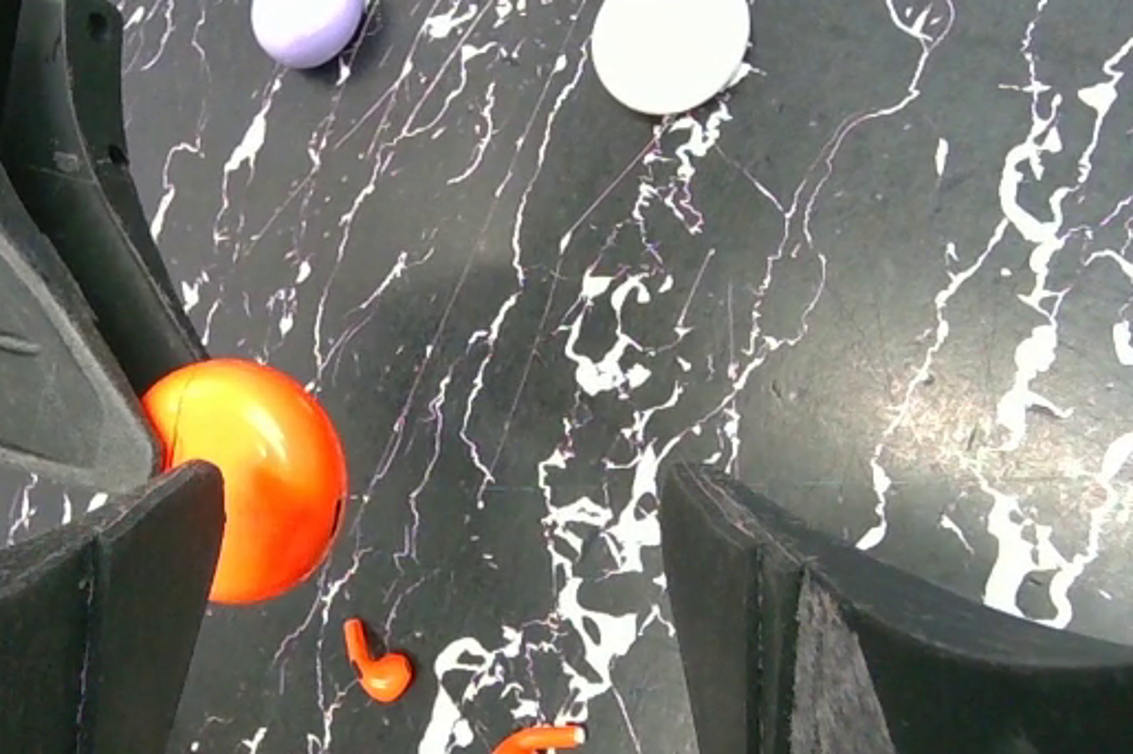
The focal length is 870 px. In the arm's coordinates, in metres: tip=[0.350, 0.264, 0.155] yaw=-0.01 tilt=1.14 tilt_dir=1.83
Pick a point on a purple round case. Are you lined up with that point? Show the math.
Purple round case: pixel (311, 3)
Spot straight below the gripper: (670, 506)
Offset right in the image: about -0.125 m
Offset up in the image: about 0.196 m
Image right, in the arm's axes = (cos(yaw), sin(yaw)) = (cos(-0.01), sin(-0.01)) = (1.000, -0.010)
Image up, in the arm's axes = (-sin(yaw), cos(yaw)) = (0.010, 1.000)
Move = offset right * image right + offset up * image up = -0.125 * (1.000, -0.010) + 0.196 * (0.010, 1.000) = (-0.123, 0.197) m
New position = tip + move = (0.350, 0.264) + (-0.123, 0.197) = (0.227, 0.461) m
Length of the move = sqrt((-0.123)^2 + 0.197^2) = 0.232 m
Lined up (within 0.02 m)? 0.232 >= 0.02, so no
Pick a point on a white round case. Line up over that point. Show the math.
White round case: pixel (669, 38)
Spot straight below the gripper: (670, 506)
Offset right in the image: about 0.014 m
Offset up in the image: about 0.142 m
Image right, in the arm's axes = (cos(yaw), sin(yaw)) = (cos(-0.01), sin(-0.01)) = (1.000, -0.010)
Image up, in the arm's axes = (-sin(yaw), cos(yaw)) = (0.010, 1.000)
Move = offset right * image right + offset up * image up = 0.014 * (1.000, -0.010) + 0.142 * (0.010, 1.000) = (0.015, 0.142) m
New position = tip + move = (0.350, 0.264) + (0.015, 0.142) = (0.365, 0.406) m
Length of the move = sqrt(0.015^2 + 0.142^2) = 0.143 m
Already lined up (within 0.02 m)? 0.143 >= 0.02, so no
